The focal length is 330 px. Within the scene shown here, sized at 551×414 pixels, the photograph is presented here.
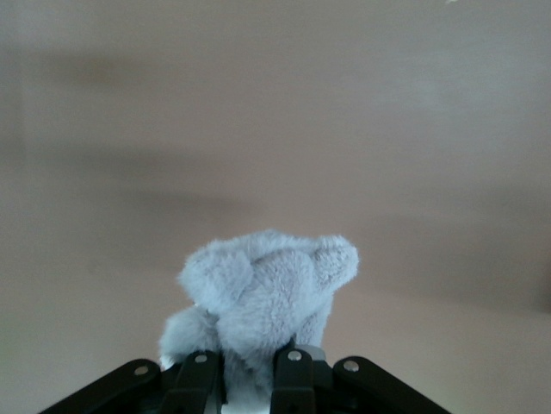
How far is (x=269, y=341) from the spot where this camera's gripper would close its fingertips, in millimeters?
45

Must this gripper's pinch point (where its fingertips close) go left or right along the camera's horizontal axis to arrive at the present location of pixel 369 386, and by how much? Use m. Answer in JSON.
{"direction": "right", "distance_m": 0.038}

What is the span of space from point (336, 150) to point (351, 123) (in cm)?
3.4

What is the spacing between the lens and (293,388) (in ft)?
0.30

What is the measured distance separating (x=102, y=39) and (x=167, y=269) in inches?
10.71

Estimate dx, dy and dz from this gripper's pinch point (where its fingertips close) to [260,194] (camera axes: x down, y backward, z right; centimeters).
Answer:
(-7.6, -23.1, -0.9)

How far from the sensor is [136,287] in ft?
1.42

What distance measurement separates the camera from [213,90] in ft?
1.20

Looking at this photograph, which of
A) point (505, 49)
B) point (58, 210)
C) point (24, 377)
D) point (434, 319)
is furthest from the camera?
point (24, 377)

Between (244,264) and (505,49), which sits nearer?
(244,264)

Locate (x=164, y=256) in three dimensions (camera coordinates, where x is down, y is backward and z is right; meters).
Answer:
(0.061, -0.419, -0.143)

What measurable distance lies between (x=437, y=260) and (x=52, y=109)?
1.602ft

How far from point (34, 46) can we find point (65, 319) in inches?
13.35

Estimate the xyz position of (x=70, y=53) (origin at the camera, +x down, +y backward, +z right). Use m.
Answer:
(-0.167, -0.358, -0.225)

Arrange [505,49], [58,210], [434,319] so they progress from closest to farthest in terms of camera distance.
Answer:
1. [505,49]
2. [58,210]
3. [434,319]

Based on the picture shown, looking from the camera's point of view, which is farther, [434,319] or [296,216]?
[434,319]

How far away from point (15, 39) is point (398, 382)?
47.1 centimetres

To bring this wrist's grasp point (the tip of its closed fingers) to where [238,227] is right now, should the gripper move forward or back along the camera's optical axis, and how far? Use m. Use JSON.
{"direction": "forward", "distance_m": 0.243}

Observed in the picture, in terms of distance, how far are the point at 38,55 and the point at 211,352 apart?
1.313 ft

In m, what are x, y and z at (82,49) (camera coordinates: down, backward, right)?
(-0.171, -0.356, -0.211)

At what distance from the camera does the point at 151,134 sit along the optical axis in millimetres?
378

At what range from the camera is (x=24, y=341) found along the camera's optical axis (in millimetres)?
459

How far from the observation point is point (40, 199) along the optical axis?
403mm

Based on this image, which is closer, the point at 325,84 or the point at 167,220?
the point at 325,84

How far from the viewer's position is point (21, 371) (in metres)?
0.47

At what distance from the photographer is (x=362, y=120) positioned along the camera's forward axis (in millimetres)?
369

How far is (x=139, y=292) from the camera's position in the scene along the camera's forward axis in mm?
433
